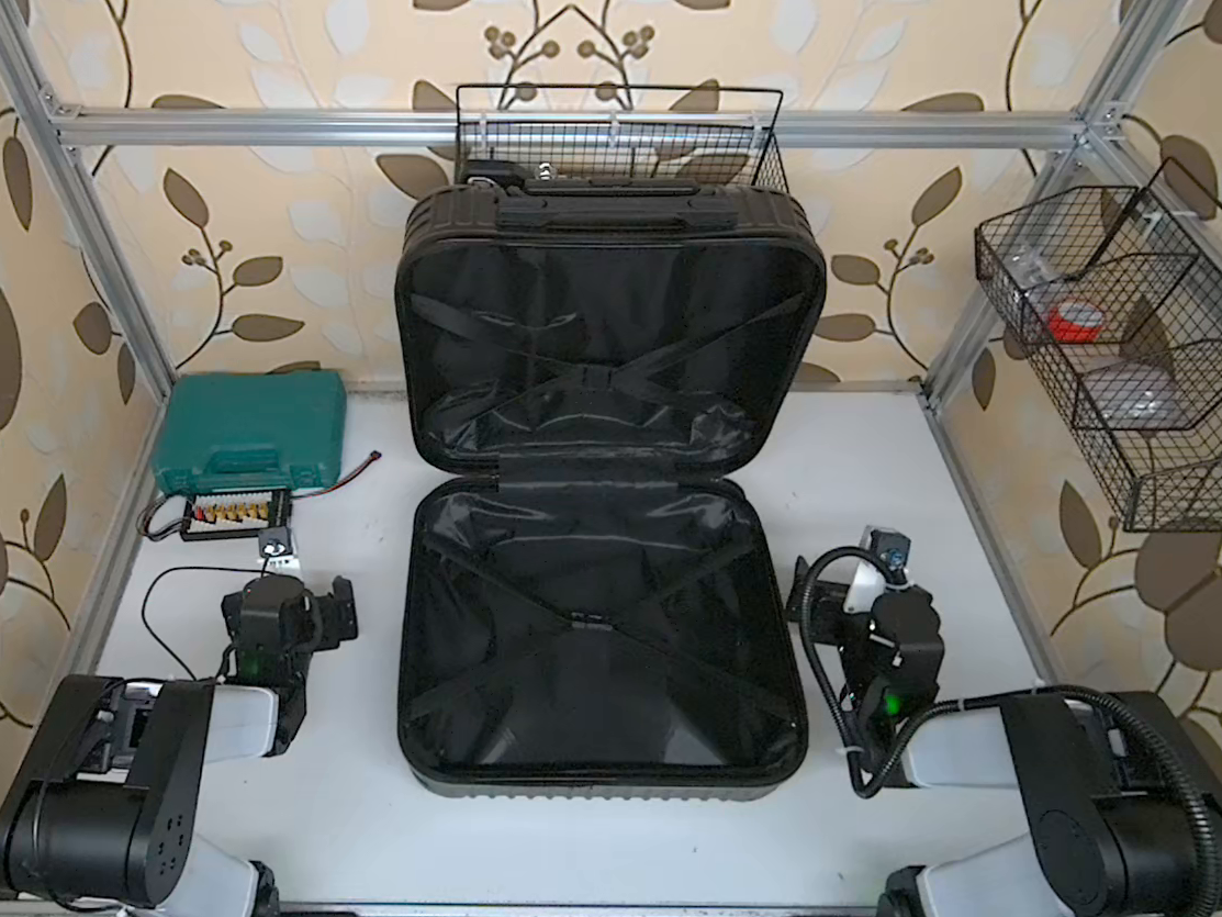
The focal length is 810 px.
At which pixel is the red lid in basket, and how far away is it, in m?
(1079, 322), 0.827 m
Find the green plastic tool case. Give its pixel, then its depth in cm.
(220, 432), 113.3 cm
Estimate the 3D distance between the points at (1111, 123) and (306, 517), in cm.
106.5
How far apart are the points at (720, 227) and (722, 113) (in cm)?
27.9
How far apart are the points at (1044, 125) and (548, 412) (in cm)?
66.3
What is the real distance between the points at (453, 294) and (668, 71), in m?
0.347
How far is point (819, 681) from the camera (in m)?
0.736
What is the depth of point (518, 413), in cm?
103.2
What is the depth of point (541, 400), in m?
1.020
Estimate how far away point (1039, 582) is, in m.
1.069
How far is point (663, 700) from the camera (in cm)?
89.7
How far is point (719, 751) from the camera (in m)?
0.860
